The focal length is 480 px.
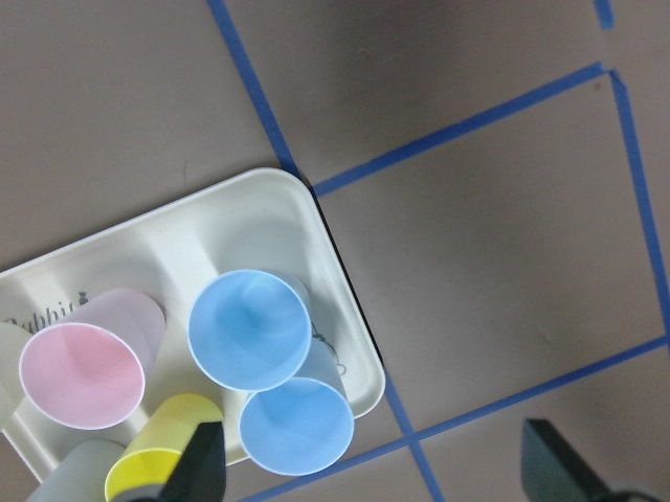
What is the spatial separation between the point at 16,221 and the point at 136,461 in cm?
19.4

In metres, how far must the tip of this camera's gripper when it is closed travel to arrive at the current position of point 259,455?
0.192

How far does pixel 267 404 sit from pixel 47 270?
0.633 ft

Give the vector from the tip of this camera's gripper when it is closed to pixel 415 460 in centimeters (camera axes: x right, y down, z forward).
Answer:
(5.7, 13.3, 27.9)

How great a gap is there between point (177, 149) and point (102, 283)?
120 millimetres

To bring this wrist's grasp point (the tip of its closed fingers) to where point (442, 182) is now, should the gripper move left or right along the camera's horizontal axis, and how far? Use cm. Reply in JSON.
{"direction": "right", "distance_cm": 6.5}

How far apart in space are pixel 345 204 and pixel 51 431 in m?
0.309

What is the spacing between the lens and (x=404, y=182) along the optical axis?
0.360 m

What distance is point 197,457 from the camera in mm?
122

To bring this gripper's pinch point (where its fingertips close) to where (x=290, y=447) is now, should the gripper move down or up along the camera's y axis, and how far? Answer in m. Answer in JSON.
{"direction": "down", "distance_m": 0.078}

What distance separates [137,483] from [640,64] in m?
0.455

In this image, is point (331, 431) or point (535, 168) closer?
point (331, 431)

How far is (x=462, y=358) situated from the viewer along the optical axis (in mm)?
409

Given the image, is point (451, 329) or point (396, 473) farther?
point (396, 473)

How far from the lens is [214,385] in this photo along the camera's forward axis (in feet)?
1.306

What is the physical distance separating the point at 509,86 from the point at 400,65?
0.080 m

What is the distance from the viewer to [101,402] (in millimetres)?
307

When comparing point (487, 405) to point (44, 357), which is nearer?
point (44, 357)

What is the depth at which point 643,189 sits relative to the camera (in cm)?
37.2

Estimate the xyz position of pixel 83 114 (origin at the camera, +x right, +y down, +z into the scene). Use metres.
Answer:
(-0.177, -0.094, 0.333)

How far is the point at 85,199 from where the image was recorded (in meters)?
0.351

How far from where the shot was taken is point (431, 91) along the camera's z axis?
1.121 ft

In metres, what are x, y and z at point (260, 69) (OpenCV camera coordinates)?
(-0.054, -0.124, 0.331)

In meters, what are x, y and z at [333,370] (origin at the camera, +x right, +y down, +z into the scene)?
(-0.004, 0.089, 0.356)

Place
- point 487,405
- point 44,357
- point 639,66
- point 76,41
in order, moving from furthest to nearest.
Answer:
point 487,405, point 639,66, point 76,41, point 44,357

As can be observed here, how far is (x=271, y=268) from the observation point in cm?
37.3

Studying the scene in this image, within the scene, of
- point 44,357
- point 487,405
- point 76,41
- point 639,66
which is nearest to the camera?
point 44,357
